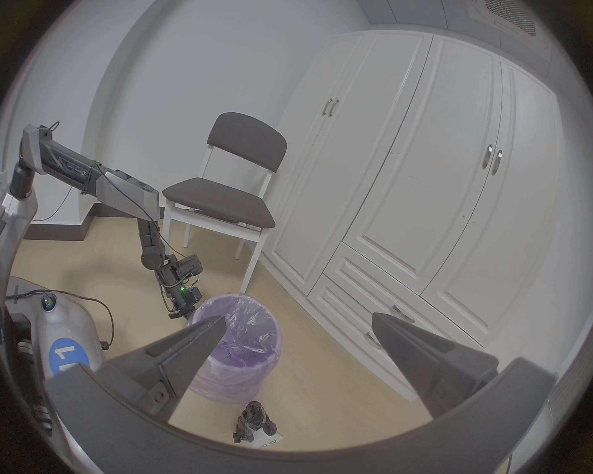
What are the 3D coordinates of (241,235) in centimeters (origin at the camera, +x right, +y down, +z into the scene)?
(-19.3, -0.7, 55.2)

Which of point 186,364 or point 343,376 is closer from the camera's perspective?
point 186,364

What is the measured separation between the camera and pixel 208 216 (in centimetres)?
47.9

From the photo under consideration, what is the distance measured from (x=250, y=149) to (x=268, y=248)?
59.4cm

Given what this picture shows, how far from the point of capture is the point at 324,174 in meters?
0.767

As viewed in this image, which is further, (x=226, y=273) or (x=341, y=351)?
(x=226, y=273)

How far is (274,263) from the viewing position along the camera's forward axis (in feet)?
3.266

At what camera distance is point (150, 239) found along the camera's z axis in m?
0.289

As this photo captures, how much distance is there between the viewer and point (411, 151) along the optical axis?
0.509 m

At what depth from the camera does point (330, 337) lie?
0.745m

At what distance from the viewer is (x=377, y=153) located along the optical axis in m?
0.598

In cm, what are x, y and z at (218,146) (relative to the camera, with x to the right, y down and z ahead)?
(-37.9, -44.3, 67.2)

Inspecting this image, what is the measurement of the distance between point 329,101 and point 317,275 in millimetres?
960

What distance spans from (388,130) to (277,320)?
3.293ft

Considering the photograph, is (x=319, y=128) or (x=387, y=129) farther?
(x=319, y=128)

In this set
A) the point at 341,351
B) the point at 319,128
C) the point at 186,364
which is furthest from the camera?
the point at 319,128

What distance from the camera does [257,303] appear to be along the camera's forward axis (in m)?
0.448

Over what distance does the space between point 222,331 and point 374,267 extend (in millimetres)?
651

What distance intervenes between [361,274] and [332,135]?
697 mm

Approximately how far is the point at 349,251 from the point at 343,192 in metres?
0.272

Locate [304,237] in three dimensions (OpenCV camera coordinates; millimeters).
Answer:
(42, 2, 848)

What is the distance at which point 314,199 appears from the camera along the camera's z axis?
804mm

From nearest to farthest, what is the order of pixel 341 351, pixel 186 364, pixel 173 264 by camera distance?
1. pixel 186 364
2. pixel 173 264
3. pixel 341 351
